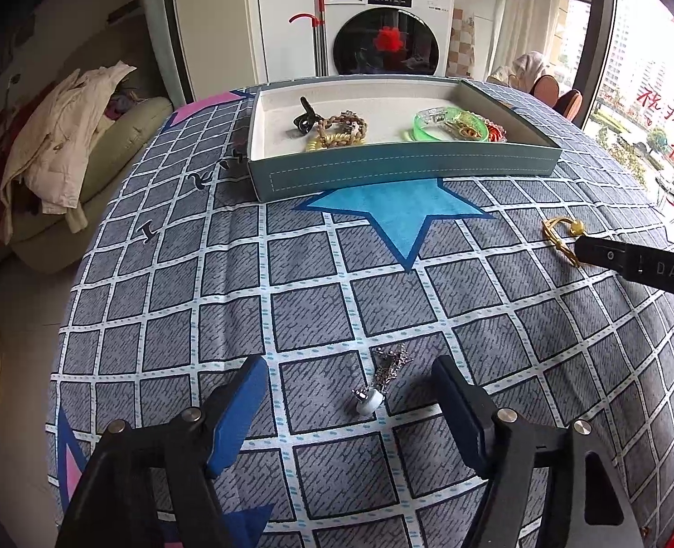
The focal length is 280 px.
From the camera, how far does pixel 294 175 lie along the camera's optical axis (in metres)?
0.183

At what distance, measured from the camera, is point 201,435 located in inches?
2.55

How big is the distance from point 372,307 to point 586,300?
0.497ft

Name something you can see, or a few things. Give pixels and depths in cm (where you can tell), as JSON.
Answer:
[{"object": "white bead", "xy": [370, 401], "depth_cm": 10.2}, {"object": "beaded bracelet", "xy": [341, 129]}, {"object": "grey checked cloth", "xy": [310, 302], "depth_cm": 14.5}, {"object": "washing machine", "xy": [387, 25]}]

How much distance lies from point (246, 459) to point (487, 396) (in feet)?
0.332

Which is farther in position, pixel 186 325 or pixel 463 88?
pixel 463 88

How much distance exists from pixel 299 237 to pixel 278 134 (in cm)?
15.5

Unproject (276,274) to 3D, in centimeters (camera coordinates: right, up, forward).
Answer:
(-3.5, 0.0, 15.7)

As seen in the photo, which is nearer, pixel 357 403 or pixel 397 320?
pixel 357 403

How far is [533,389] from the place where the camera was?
10.6 cm

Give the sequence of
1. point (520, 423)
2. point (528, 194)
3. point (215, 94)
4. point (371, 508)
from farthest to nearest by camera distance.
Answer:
point (215, 94), point (528, 194), point (371, 508), point (520, 423)

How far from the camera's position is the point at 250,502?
0.086 m

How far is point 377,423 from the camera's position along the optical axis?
0.351 feet

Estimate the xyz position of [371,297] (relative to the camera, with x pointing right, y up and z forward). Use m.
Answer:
(0.018, -0.012, 0.145)

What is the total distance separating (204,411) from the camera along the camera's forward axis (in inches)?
2.89

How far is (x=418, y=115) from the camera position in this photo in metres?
0.238

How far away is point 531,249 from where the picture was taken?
161 millimetres

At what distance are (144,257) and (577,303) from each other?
30.9 centimetres
